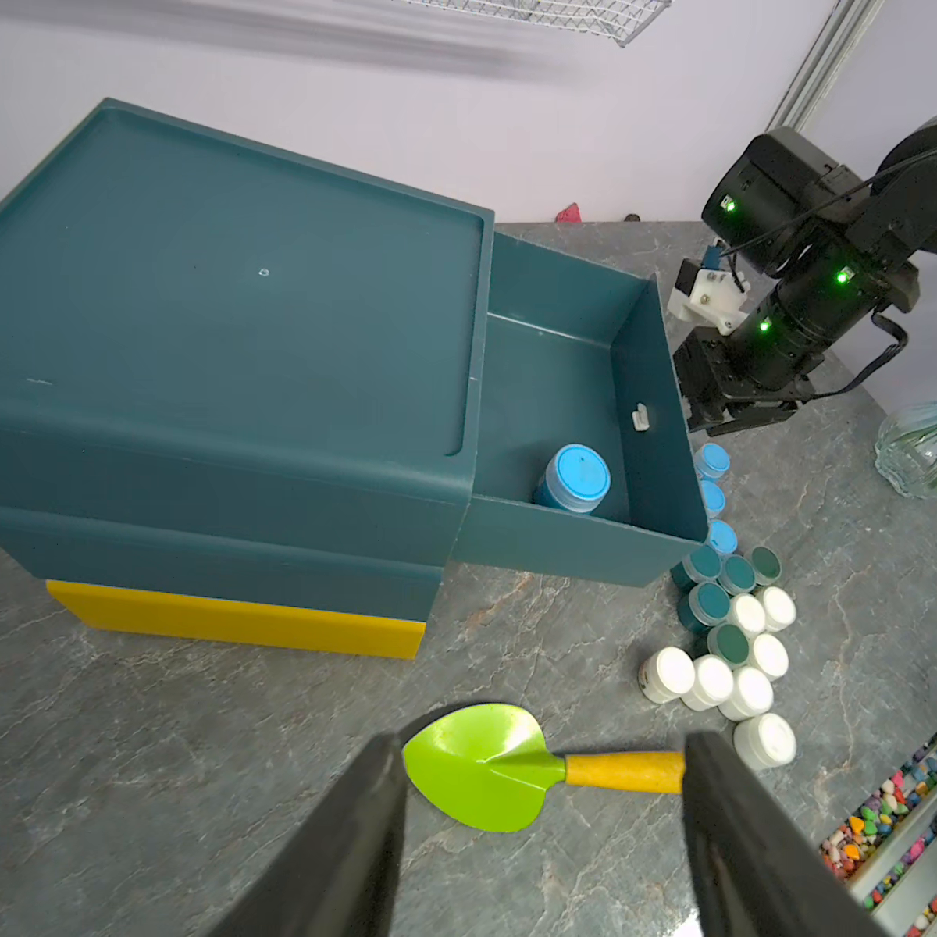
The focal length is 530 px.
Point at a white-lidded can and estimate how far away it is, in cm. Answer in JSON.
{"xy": [664, 678], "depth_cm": 39.6}
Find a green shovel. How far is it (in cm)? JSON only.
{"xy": [482, 766], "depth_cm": 35.3}
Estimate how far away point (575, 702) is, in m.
0.399
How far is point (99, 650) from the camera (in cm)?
32.8
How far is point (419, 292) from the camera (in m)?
0.263
